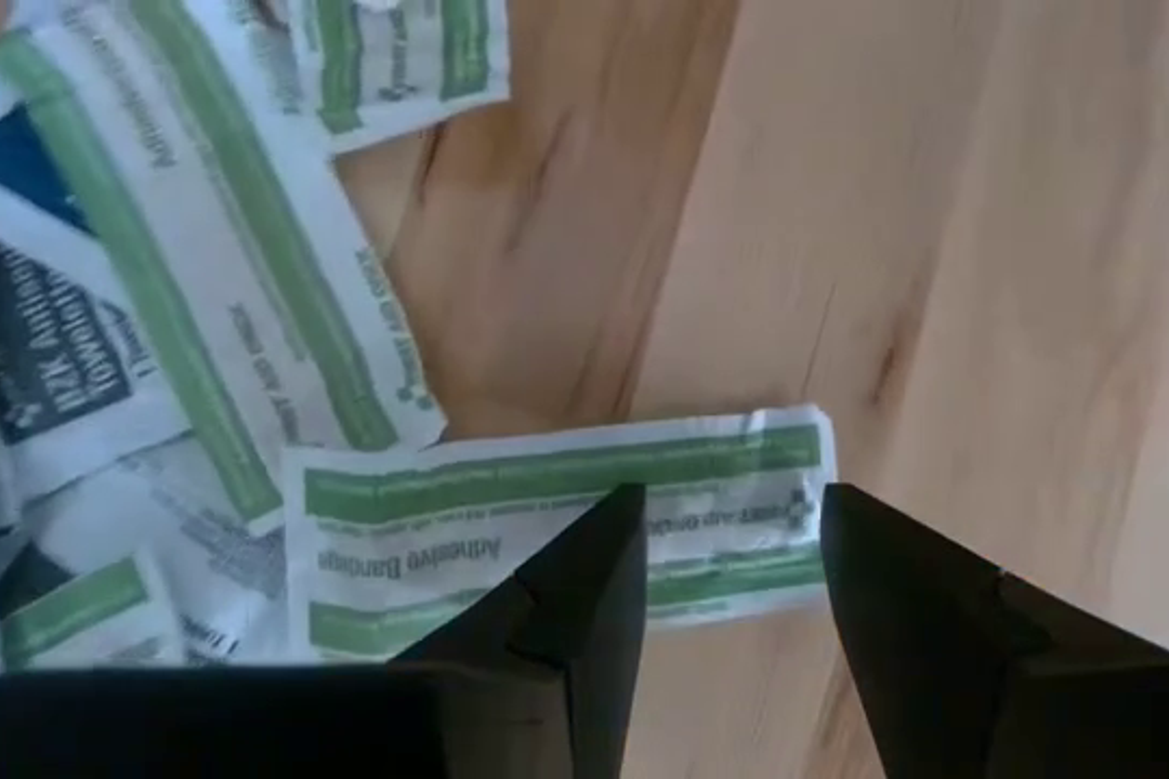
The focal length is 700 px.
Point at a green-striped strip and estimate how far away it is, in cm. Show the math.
Position in the image: (358, 498)
Edge pixels: (305, 500), (818, 454)
Apparent size = √((818 - 305)² + (500 - 454)²) = 515 px
Physical size ≈ 8.2 cm
Depth = focal length × physical size / apparent size = 700 × 8.2 / 515 = 11.1 cm
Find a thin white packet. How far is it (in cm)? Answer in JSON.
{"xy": [104, 624], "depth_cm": 10.3}
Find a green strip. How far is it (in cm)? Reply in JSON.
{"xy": [66, 128], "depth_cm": 10.4}
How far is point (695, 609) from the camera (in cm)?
11.5
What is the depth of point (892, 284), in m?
0.120
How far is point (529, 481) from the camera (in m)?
0.112
